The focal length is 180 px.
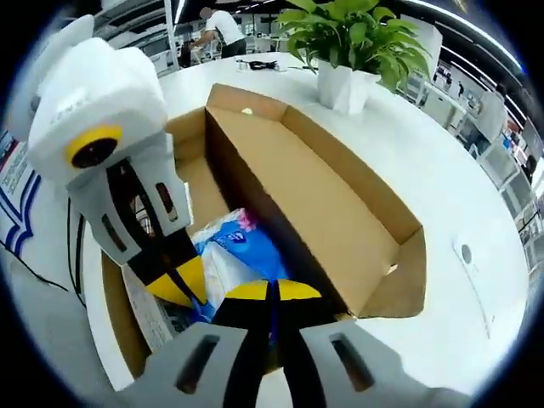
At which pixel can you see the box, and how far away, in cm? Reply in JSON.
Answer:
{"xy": [340, 212], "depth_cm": 15.9}

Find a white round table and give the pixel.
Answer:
[442,161]

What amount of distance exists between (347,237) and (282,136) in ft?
0.601

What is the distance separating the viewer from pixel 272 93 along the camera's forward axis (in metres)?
0.468

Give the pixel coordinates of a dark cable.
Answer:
(259, 63)

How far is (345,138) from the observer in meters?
0.328

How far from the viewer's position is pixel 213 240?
151 millimetres

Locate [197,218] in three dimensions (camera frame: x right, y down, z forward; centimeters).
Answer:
(-9.7, 2.2, 21.6)

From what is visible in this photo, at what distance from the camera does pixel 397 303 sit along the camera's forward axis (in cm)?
7.2

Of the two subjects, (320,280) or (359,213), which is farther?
(359,213)

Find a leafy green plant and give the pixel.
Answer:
[353,30]

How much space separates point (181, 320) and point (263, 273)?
0.278ft

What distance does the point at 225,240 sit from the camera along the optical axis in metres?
0.149

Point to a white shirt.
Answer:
[219, 25]

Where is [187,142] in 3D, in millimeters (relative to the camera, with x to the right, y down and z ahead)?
(-133, -91, 246)

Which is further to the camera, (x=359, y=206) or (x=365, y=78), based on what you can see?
(x=365, y=78)

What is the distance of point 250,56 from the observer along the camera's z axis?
972 mm

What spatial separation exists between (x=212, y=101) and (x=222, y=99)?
0.015 metres

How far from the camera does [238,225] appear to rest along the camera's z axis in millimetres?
160

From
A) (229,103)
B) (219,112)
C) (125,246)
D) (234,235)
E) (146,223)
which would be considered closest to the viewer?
(125,246)

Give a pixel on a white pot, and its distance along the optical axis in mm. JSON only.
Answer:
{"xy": [343, 85], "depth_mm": 330}

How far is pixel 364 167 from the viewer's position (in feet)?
0.700

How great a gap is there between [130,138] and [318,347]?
11.6cm
